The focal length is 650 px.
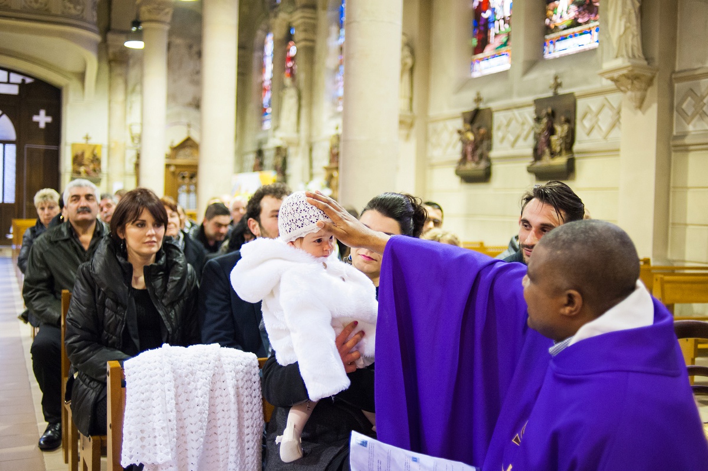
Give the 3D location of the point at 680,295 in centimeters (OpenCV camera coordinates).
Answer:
(302, 56, 605)

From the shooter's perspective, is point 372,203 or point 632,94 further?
point 632,94

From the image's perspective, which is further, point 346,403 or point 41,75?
point 41,75

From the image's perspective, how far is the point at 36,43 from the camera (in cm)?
1752

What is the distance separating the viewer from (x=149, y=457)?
2.16m

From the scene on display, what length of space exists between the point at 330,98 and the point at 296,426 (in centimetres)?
1554

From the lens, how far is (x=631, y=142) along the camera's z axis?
9.20 metres

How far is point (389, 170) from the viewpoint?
256 inches

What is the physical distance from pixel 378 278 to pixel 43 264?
9.04ft

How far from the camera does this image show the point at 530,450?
128 cm

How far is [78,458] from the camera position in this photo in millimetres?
3512

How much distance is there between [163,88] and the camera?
15.8 m

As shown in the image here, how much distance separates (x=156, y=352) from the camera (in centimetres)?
226

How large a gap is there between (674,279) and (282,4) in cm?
1485

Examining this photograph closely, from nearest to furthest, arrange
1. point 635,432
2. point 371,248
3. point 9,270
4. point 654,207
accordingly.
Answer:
point 635,432 → point 371,248 → point 654,207 → point 9,270

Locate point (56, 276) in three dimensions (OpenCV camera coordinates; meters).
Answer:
(-1.94, 0.27, 4.27)

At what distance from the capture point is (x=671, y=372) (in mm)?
1183

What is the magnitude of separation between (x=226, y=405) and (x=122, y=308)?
40.0 inches

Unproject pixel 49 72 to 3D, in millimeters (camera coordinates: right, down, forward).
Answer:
(-8975, -4813, 19266)

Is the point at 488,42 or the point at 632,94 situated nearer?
the point at 632,94

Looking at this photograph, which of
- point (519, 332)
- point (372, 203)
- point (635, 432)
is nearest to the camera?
point (635, 432)

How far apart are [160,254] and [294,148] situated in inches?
595

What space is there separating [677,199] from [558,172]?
6.66 ft
